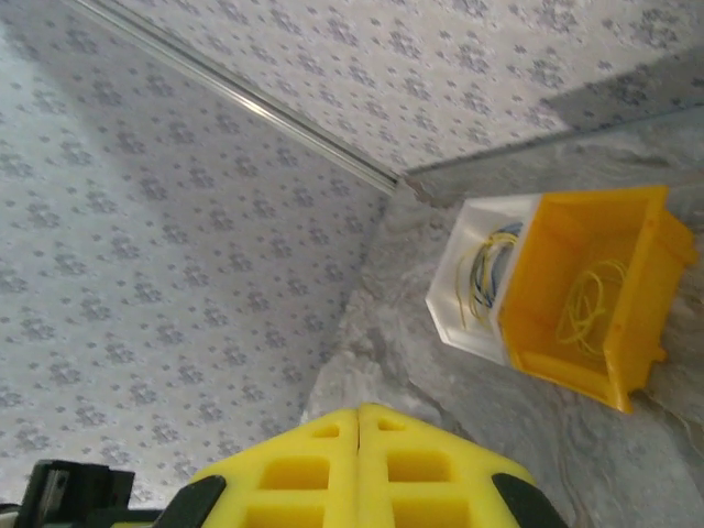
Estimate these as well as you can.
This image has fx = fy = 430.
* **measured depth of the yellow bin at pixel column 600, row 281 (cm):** 39.5
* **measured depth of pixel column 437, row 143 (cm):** 74.5
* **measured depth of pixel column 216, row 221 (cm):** 82.2
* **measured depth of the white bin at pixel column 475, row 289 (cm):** 54.8
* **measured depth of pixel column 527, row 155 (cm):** 60.8
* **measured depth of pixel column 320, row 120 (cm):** 83.9
